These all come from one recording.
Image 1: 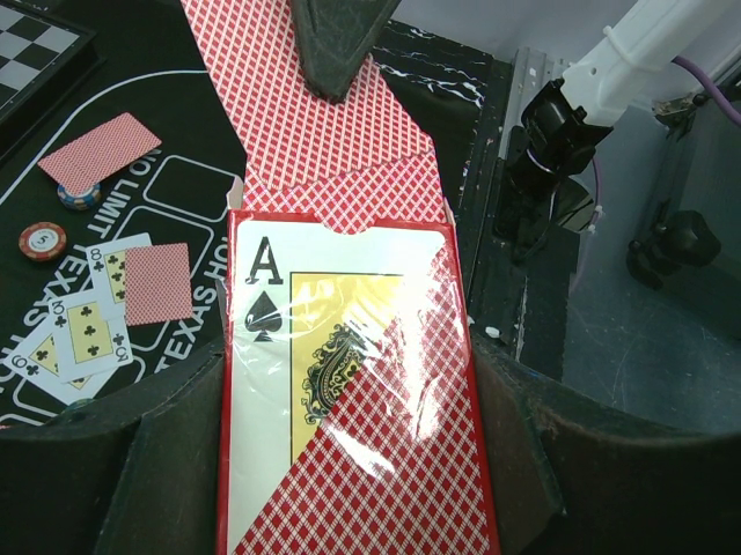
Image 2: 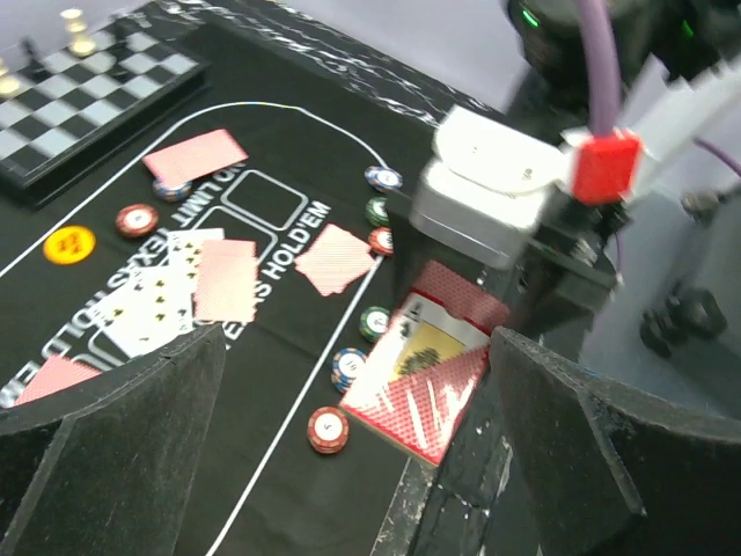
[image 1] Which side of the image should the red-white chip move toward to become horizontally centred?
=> right
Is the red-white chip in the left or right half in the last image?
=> left
